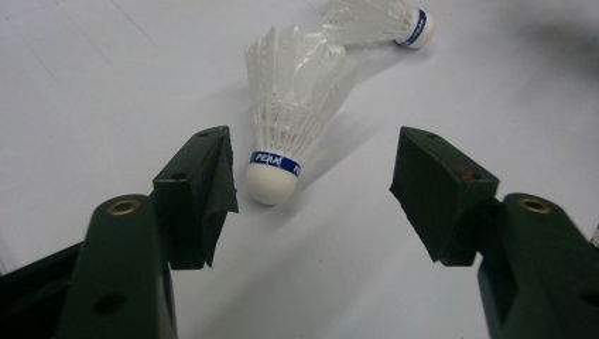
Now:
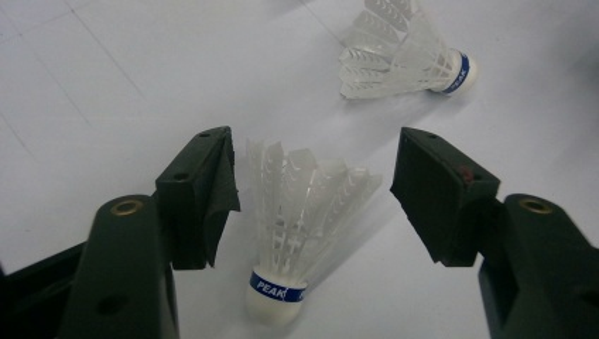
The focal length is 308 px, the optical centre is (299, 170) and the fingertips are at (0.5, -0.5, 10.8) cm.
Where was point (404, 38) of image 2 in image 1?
out of view
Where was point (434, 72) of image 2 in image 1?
[397, 24]
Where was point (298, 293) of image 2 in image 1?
[293, 164]
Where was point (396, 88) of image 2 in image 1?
[367, 38]
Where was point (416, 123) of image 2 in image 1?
[388, 70]
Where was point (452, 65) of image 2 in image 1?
[411, 16]
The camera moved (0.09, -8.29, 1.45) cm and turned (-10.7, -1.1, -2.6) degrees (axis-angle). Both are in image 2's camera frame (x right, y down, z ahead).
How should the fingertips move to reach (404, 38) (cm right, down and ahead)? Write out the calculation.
Match in image 1: out of view, so can't triangulate
Depth by eye ≈ 14.2 cm
Right of the camera = (x - centre x) · depth / focal length = (404 - 299) · 14.2 / 308 = 4.8 cm
Down from the camera = (y - centre y) · depth / focal length = (38 - 170) · 14.2 / 308 = -6.1 cm
Offset = (right, down, depth) - fingertips = (4.8, -6.1, 14.2) - (0.5, -0.5, 10.8) = (4.3, -5.6, 3.4) cm
Between the fingers? no
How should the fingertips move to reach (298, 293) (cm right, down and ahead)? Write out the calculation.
Match in image 1: (293, 164)
Lens distortion: small
Without the rotation = (293, 164) rotated by (10.7, 1.1, 2.6) degrees = (300, 105)
Parallax in y = 105 - 293 = -188 px
Pixels from centre = 105 - 170 = -65 px
Depth = (focal length · move down - pixels from centre · move ahead) / parallax = (308 · (-8.29) - (-65) · 1.45) / (-188) = (-2553.32 - (-94.25)) / (-188) = -2459.07 / (-188) = 13.1 cm
Right of the camera = (x - centre x) · depth / focal length = (298 - 299) · 13.1 / 308 = 0.0 cm
Down from the camera = (y - centre y) · depth / focal length = (293 - 170) · 13.1 / 308 = 5.2 cm
Offset = (right, down, depth) - fingertips = (0.0, 5.2, 13.1) - (0.5, -0.5, 10.8) = (-0.5, 5.7, 2.3) cm
Between the fingers? no
